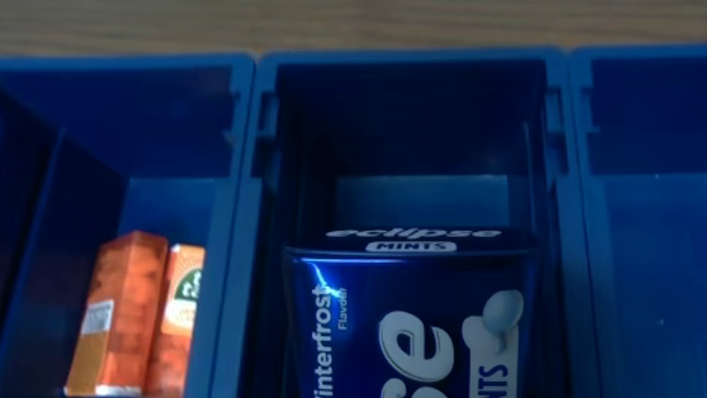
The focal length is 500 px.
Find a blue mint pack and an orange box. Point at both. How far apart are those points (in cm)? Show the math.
Blue mint pack: at (412, 297), depth ≈ 6.9 cm
Orange box: at (107, 371), depth ≈ 17.7 cm
Difference across the image ≈ 12.0 cm
Depth difference = 17.7 - 6.9 = 10.8 cm
Distance = √(difference across the image² + depth difference²) = √(12.0² + 10.8²) = 16.1 cm
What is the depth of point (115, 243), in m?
0.198
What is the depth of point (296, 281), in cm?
6.7
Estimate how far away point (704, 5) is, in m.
0.261
